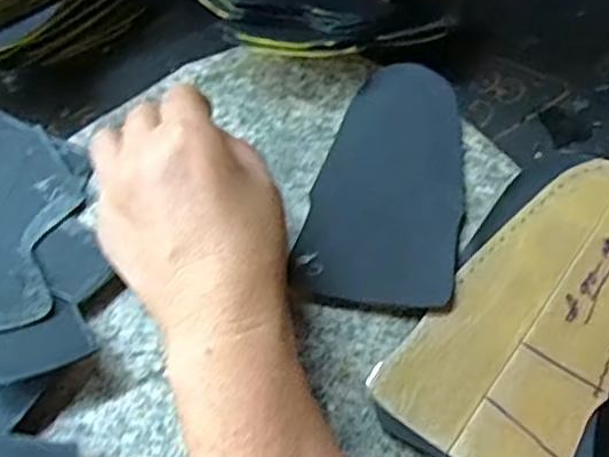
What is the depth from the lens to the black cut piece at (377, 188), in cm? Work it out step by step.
Edges: (399, 64), (370, 310)
Physical size parallel to the image plane ≈ 13.1 cm
Apparent size = √((399 - 370)² + (310 - 64)²) = 248 px
Focal length ≈ 680 px
Depth = focal length · physical size / apparent size = 680 · 13.1 / 248 = 35.9 cm
